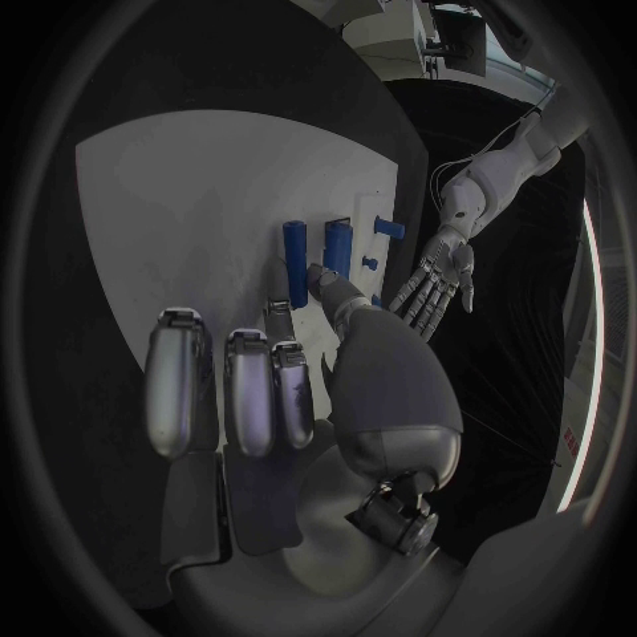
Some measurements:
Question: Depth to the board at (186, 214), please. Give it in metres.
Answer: It's 0.088 m away.

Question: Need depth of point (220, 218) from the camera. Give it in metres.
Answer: It's about 0.107 m away.

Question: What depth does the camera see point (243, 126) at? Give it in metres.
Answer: About 0.093 m from the camera.

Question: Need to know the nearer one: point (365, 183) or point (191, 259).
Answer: The nearer one is point (191, 259).

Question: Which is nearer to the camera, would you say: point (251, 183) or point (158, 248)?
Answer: point (158, 248)

